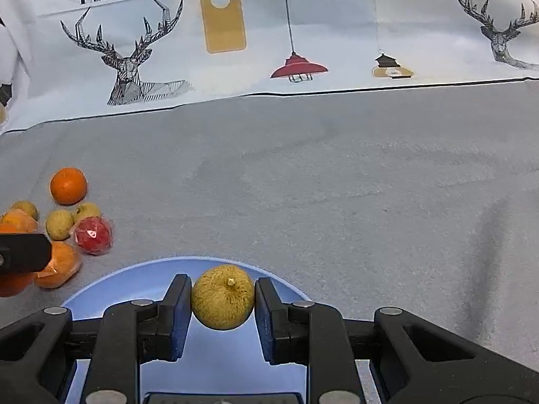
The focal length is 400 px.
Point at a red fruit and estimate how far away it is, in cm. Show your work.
Position in the image: (93, 233)
Edge pixels: (93, 216), (93, 254)
Apparent span = 254 - 216 = 38 px
Real span ~ 3.1 cm
Depth = focal length * real span / apparent span = 400 * 3.1 / 38 = 32.6 cm
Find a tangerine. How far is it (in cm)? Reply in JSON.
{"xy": [70, 188], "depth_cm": 36.5}
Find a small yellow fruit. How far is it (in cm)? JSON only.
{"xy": [58, 223], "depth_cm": 32.9}
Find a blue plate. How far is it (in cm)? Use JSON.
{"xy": [220, 362], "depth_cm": 22.9}
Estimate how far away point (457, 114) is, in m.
0.41
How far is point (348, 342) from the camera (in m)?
0.08
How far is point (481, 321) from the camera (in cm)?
21.5
